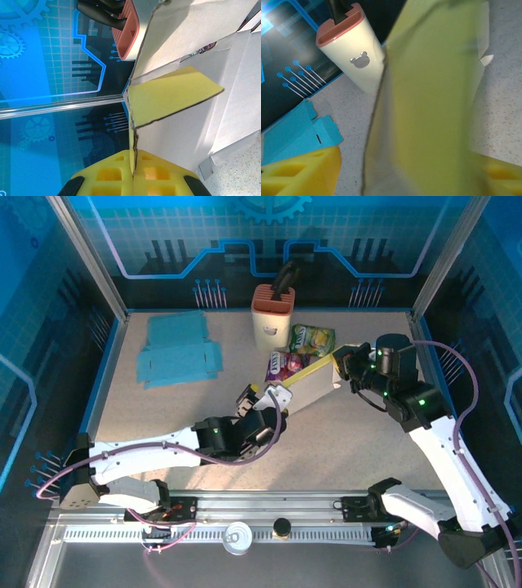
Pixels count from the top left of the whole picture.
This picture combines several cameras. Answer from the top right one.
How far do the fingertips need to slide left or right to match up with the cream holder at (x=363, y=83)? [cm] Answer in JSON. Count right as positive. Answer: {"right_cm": -9}
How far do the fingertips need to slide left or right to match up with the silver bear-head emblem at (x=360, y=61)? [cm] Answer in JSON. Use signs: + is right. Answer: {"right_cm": -9}
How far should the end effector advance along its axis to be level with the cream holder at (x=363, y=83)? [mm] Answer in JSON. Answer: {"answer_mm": 358}
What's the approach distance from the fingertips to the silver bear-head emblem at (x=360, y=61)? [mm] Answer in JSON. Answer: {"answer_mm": 328}
